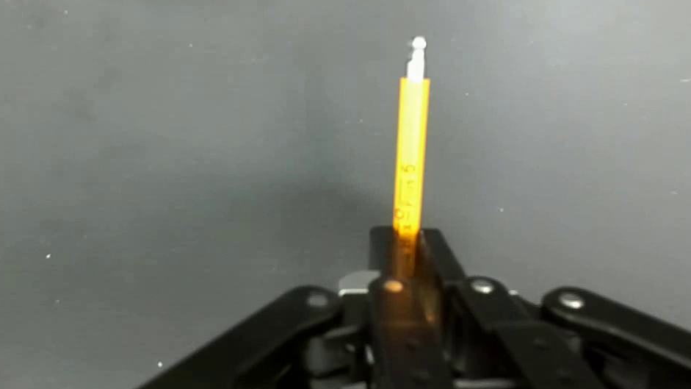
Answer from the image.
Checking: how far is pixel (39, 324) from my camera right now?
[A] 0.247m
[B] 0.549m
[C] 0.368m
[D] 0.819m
A
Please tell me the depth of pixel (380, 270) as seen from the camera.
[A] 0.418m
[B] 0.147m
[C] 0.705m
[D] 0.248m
B
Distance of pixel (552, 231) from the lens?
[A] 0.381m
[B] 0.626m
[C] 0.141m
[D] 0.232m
D
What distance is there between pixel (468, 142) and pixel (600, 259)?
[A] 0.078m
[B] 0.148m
A
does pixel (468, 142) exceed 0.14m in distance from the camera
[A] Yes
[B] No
A
